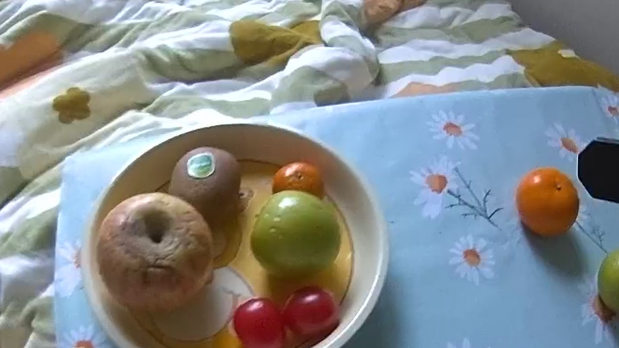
> Which one is closer up, the bowl @ (269, 147) or the green apple @ (295, 230)?
The green apple
> Can you estimate how wide the green apple @ (295, 230) actually is?
Around 0.053 metres
